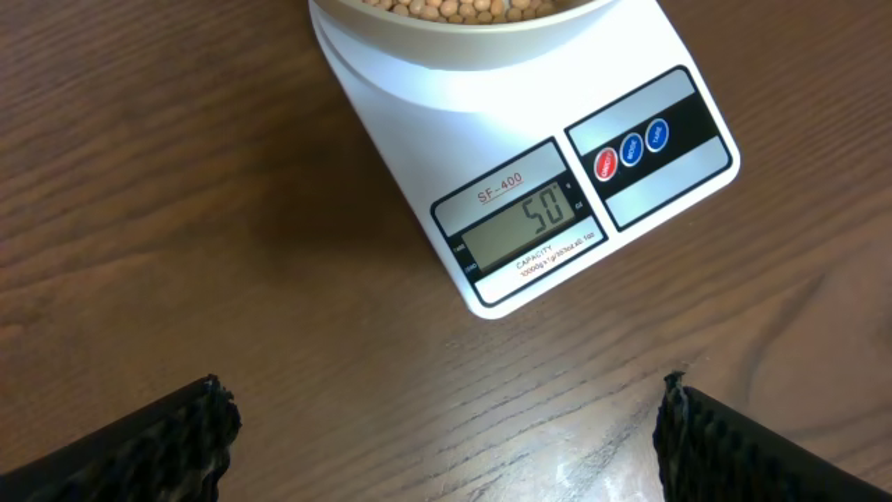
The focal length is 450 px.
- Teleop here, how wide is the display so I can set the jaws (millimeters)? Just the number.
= 19
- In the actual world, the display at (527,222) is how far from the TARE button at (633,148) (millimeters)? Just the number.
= 61
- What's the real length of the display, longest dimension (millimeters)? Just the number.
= 50
